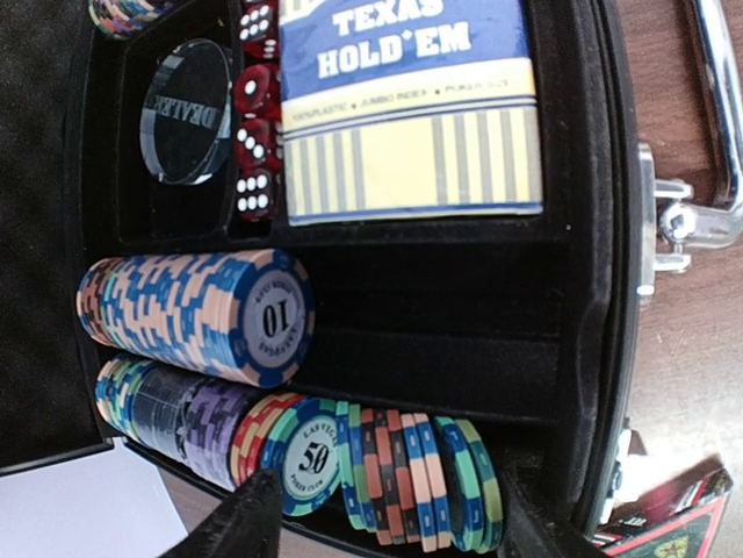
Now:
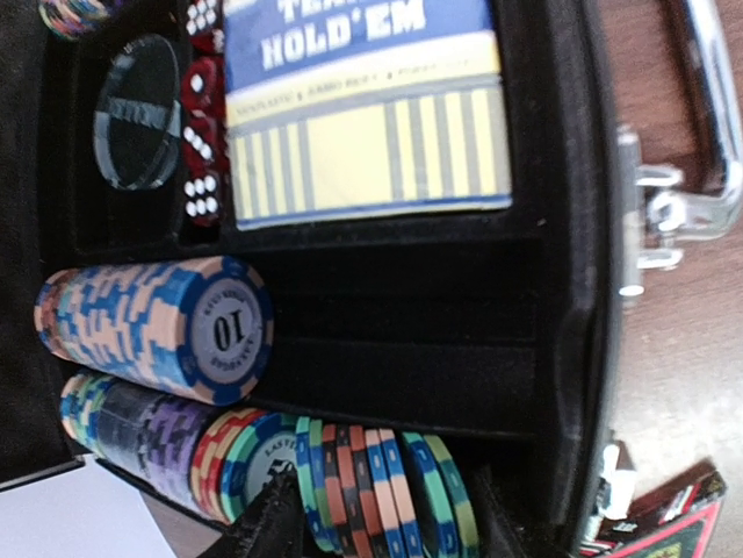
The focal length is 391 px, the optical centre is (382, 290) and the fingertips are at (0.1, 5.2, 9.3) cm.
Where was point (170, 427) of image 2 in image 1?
[211, 408]
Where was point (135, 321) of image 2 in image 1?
[187, 306]
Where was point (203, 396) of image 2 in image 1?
[250, 379]
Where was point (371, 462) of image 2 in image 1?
[407, 441]
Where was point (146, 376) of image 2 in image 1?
[194, 358]
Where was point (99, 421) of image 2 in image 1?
[136, 403]
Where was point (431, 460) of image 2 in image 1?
[462, 441]
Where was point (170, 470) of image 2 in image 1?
[208, 450]
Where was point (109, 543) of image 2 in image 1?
[128, 527]
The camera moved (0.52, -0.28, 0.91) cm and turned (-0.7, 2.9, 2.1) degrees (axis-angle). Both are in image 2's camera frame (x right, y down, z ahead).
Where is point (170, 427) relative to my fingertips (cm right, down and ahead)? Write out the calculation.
Match in image 1: (211, 408)
Lens distortion: too large to triangulate
Depth by eye ≈ 10.1 cm
Right of the camera ≈ -6.4 cm
Down from the camera ≈ 4.1 cm
From the fingertips = (right, down, depth) − fingertips = (-6.4, 4.1, 10.1) − (0.1, 5.2, 9.3) = (-6.5, -1.1, 0.8) cm
Between the fingers? no
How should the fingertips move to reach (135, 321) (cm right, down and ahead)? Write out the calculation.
Match in image 1: (187, 306)
Lens distortion: too large to triangulate
Depth by eye ≈ 8.7 cm
Right of the camera ≈ -6.4 cm
Down from the camera ≈ 0.8 cm
From the fingertips = (right, down, depth) − fingertips = (-6.4, 0.8, 8.7) − (0.1, 5.2, 9.3) = (-6.5, -4.4, -0.6) cm
Between the fingers? no
